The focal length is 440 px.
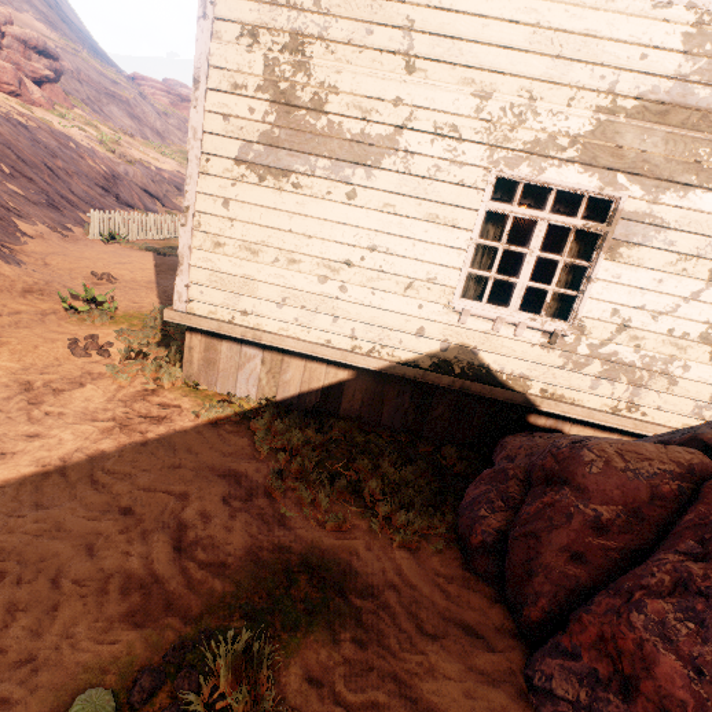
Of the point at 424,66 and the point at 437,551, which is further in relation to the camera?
the point at 424,66

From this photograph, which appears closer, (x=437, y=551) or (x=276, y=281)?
(x=437, y=551)

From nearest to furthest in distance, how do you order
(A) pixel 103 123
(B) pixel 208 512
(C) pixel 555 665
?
(C) pixel 555 665, (B) pixel 208 512, (A) pixel 103 123

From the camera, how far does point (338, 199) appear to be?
4971mm

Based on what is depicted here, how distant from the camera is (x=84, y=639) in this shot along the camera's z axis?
2.50 m

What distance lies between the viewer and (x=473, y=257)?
5193 millimetres

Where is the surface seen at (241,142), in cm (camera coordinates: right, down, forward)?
(-130, -239, 491)

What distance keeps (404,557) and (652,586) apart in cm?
175

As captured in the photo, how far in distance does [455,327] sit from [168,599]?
3.96 m

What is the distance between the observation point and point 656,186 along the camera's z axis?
4683 mm

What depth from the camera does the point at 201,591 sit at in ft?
9.80

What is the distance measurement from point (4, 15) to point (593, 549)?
3980 cm

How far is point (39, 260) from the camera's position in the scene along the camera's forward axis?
34.9 feet

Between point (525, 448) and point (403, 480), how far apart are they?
131 cm

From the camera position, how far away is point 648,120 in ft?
14.9

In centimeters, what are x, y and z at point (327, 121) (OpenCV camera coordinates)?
(-32, -252, 477)

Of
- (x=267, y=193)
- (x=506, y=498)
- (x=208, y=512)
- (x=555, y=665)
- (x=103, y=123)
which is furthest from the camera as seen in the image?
(x=103, y=123)

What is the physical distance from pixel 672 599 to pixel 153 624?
10.2 feet

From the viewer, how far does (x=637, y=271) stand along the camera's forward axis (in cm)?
493

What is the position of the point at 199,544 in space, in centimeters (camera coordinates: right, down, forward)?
(-123, 148, 336)

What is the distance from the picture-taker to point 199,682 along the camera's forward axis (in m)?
2.43

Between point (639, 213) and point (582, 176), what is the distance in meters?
0.72

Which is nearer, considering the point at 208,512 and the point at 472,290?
the point at 208,512
